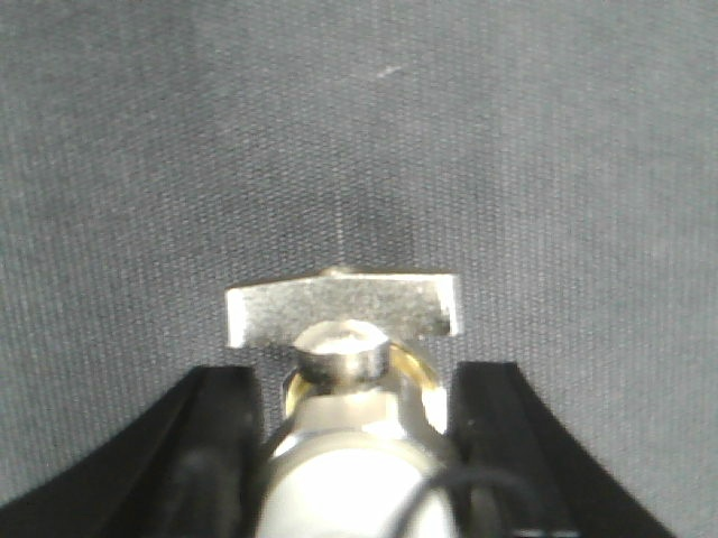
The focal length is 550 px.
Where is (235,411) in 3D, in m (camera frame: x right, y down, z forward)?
(-0.019, 0.029, 0.095)

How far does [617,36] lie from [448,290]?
8.9cm

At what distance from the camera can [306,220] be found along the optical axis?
0.498 feet

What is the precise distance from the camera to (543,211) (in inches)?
5.93

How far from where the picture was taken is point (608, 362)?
0.520 feet

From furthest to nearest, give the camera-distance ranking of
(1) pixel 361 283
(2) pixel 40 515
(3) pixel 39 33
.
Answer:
1. (3) pixel 39 33
2. (1) pixel 361 283
3. (2) pixel 40 515

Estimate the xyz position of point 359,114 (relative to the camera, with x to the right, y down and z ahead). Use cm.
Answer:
(0.3, -3.4, 14.7)

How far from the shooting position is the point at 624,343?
0.517ft

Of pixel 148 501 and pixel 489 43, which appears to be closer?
pixel 148 501

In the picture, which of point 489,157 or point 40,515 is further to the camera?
point 489,157

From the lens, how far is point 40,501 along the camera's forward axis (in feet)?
0.232

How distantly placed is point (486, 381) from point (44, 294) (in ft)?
0.401

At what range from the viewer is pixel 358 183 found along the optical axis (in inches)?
5.90

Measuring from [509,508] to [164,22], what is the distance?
0.133 meters

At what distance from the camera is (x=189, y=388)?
10.0 centimetres

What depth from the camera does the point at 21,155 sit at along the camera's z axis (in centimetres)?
15.0

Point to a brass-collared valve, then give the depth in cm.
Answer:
(352,450), 8.7 cm

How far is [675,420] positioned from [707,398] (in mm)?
12
